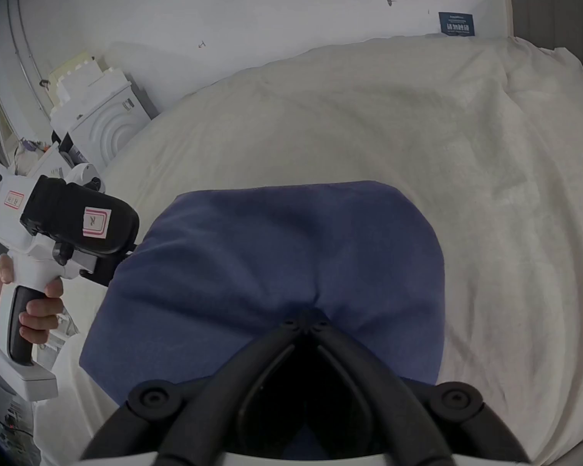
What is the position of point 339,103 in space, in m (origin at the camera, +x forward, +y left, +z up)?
(0.256, -0.063, 0.175)

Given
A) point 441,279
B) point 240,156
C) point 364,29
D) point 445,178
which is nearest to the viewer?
point 441,279

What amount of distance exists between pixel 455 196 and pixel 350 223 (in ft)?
0.279

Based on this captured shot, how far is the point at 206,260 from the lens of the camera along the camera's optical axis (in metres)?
0.138

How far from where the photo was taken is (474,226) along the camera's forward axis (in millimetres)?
111

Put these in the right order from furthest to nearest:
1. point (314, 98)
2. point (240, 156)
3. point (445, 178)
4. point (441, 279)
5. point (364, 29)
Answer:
1. point (364, 29)
2. point (314, 98)
3. point (240, 156)
4. point (445, 178)
5. point (441, 279)

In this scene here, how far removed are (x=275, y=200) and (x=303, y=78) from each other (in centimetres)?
39.2

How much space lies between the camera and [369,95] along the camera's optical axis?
0.243m

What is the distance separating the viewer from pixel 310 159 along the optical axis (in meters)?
0.209

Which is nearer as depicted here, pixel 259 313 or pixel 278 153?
pixel 259 313

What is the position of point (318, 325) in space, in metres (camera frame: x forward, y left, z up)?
(0.085, -0.011, -0.039)

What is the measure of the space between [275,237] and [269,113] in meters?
0.268

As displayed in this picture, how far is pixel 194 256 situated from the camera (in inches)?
5.61

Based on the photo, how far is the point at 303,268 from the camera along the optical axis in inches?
4.84

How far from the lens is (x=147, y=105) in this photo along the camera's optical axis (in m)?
1.204

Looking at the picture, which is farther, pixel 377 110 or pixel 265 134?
pixel 265 134

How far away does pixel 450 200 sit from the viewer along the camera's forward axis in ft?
0.423

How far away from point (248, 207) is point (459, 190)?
0.161m

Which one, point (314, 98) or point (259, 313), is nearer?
point (259, 313)

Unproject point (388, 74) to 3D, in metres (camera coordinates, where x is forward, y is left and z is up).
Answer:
(0.276, -0.159, 0.265)

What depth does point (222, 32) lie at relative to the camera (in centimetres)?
76.9

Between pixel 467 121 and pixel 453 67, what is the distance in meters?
0.228

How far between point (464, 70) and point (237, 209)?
0.417 m
